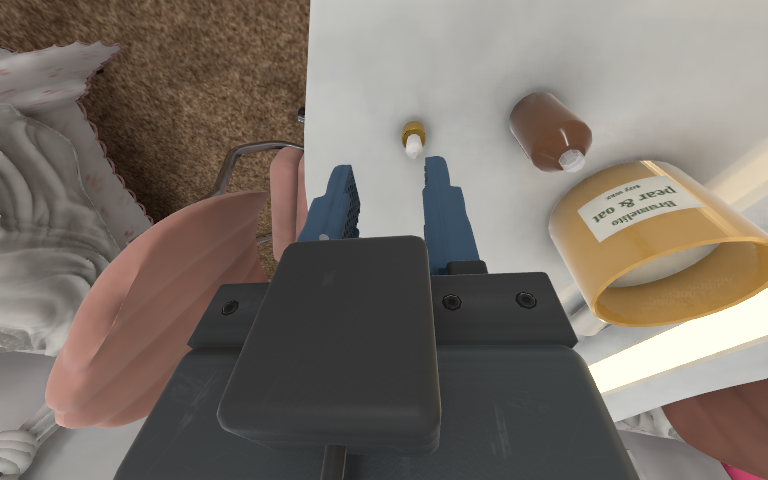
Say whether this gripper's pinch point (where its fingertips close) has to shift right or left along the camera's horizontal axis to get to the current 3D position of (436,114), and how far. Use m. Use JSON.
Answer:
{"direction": "right", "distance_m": 0.035}

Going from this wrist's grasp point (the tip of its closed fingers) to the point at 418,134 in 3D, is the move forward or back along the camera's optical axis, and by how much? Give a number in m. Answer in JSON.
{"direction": "forward", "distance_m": 0.040}

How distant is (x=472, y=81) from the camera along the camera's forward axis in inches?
7.13

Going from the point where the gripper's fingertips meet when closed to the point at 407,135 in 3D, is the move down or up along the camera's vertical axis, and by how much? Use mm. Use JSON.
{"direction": "up", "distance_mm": 43}

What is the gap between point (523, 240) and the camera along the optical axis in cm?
28.2

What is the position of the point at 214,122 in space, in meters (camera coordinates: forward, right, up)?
(1.027, -0.642, 0.445)

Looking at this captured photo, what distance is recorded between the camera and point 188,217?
280mm

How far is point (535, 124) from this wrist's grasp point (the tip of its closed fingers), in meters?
0.094

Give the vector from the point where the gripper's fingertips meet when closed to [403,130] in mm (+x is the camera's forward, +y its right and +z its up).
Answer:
(44, 11, 47)

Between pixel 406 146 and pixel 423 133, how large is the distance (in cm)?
1.8

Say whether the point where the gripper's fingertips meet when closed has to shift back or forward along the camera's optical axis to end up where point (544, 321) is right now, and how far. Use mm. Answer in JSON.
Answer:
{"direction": "back", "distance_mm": 93}

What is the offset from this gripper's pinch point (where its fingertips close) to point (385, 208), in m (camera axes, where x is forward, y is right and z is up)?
(0.106, -0.002, -0.003)

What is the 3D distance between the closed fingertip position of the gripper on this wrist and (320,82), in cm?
9.4

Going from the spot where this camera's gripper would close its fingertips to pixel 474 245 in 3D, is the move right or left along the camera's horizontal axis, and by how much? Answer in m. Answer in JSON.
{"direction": "right", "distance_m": 0.028}

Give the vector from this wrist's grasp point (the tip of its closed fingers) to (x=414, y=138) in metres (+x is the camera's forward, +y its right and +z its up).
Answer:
(0.034, 0.018, 0.038)

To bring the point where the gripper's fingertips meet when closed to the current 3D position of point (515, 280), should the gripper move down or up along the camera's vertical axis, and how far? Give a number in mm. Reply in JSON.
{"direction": "down", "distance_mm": 43}

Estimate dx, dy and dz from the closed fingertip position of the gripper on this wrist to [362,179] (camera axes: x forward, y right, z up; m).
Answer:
(0.085, -0.023, 0.021)

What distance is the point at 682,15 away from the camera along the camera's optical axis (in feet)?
0.500

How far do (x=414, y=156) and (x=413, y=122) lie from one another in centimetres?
3.2
